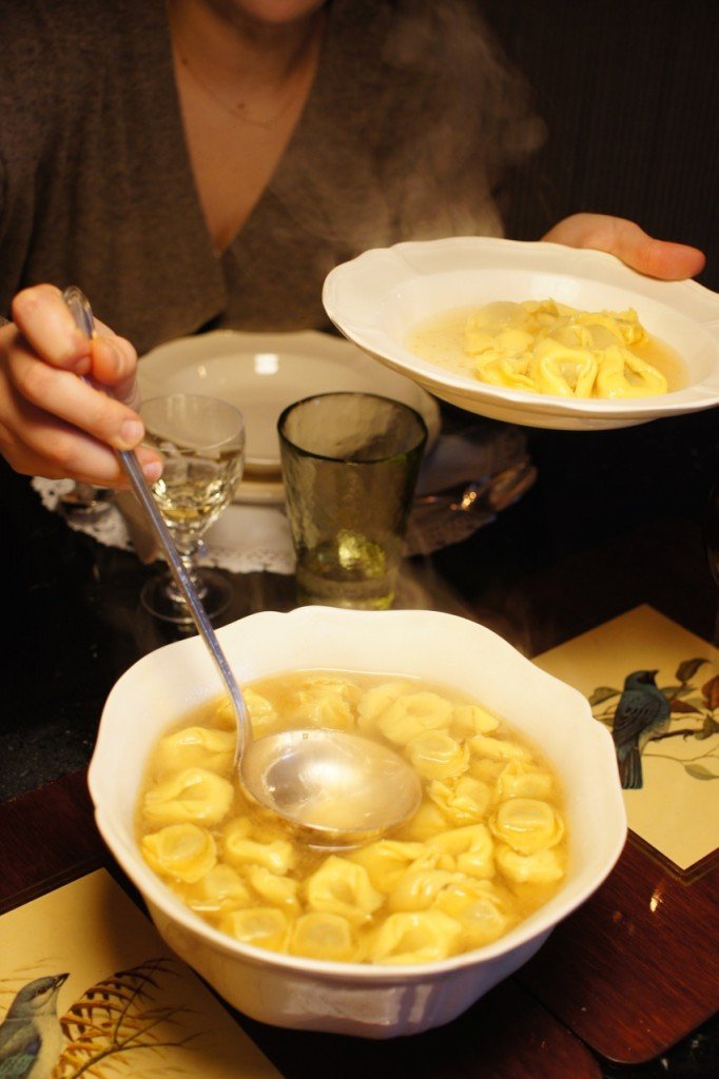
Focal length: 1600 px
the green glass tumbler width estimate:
7.2 cm
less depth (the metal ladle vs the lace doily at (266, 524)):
the metal ladle
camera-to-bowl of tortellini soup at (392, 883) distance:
68.7 cm
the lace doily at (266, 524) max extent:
29.1 cm
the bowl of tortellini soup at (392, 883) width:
23.2 cm
